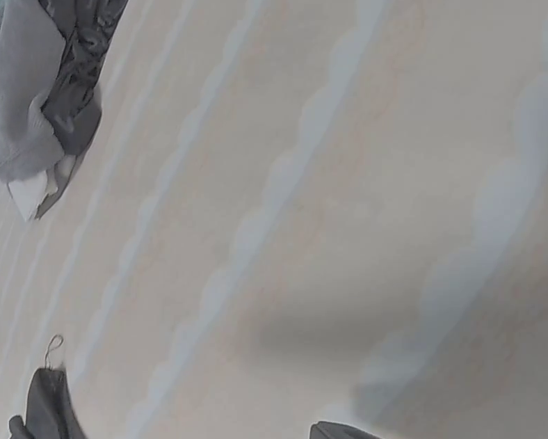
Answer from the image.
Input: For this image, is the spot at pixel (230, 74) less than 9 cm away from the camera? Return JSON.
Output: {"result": false}
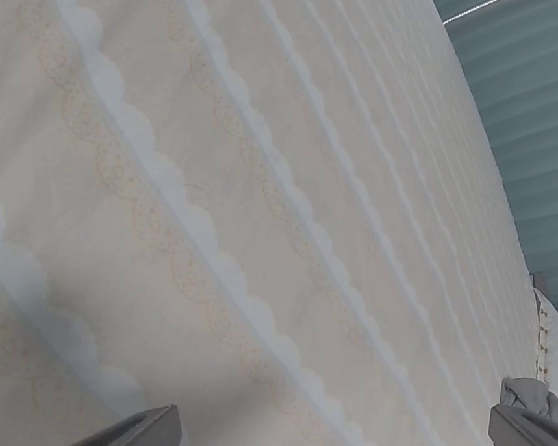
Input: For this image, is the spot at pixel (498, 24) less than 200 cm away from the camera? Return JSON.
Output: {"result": true}
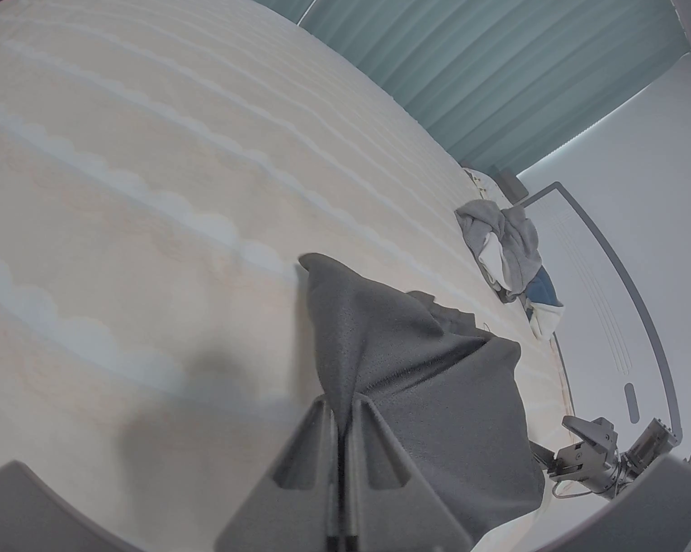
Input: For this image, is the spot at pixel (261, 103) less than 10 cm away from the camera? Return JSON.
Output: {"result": false}
